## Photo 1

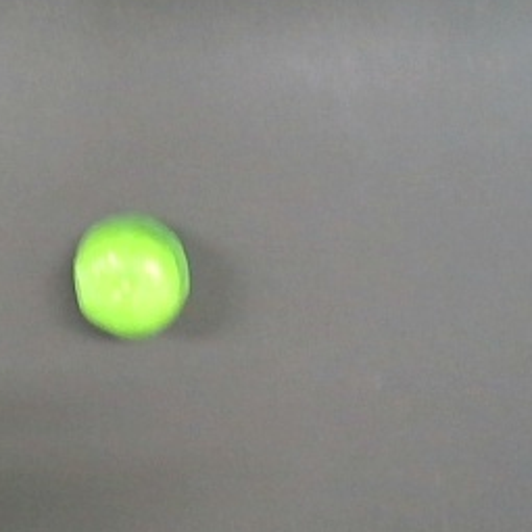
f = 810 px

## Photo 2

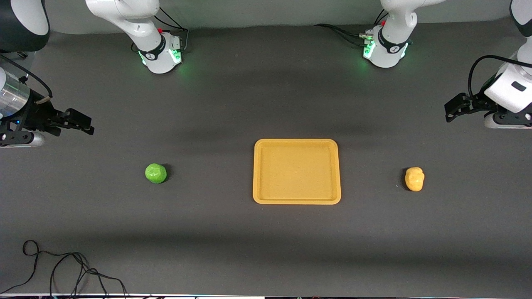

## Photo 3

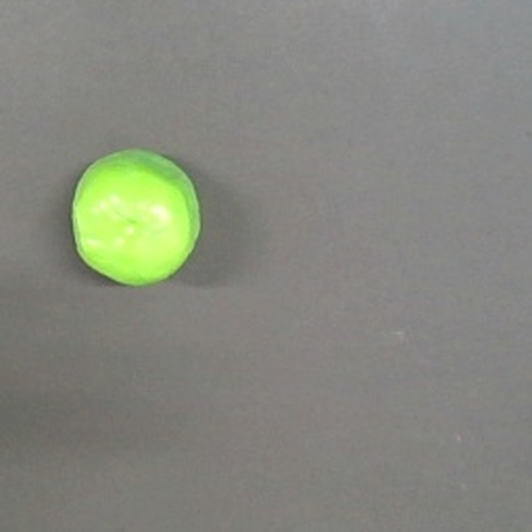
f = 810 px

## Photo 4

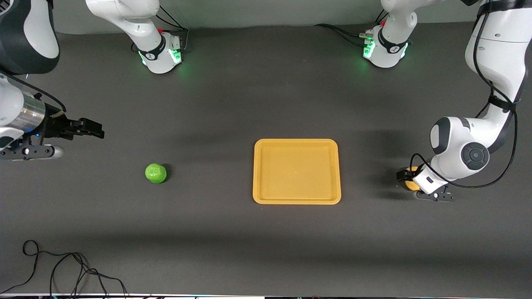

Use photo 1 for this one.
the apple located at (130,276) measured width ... 7.6 cm
